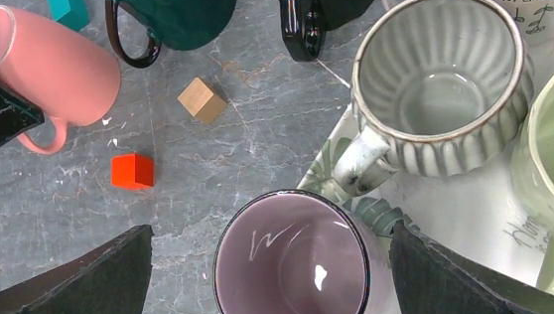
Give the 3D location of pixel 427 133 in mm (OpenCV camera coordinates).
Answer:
(102, -16, 293)

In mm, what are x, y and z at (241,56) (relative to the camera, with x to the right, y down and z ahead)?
(-30, -86, 375)

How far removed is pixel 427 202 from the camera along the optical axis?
286mm

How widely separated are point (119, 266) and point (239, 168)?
9.36 inches

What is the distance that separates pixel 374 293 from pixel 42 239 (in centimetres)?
34.2

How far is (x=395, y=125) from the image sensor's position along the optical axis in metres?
0.290

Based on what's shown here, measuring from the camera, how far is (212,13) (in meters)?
0.371

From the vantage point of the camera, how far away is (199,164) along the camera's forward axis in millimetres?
365

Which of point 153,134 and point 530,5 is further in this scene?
point 153,134

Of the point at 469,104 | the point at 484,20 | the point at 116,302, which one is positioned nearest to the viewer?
the point at 116,302

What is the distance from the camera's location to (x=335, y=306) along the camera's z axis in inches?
11.27

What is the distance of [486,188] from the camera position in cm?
27.4

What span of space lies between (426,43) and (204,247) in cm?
22.3

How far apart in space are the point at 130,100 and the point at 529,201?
338 mm

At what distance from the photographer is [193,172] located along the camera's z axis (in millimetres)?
366

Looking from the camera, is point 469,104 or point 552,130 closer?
point 552,130

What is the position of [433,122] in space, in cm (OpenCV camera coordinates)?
(10.7, -2.3, 29.5)

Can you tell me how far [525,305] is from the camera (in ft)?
0.251

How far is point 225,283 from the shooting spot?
238 mm

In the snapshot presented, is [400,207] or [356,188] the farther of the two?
[400,207]

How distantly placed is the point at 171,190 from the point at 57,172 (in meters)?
0.138

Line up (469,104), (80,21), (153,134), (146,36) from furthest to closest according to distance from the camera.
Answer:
1. (80,21)
2. (146,36)
3. (153,134)
4. (469,104)
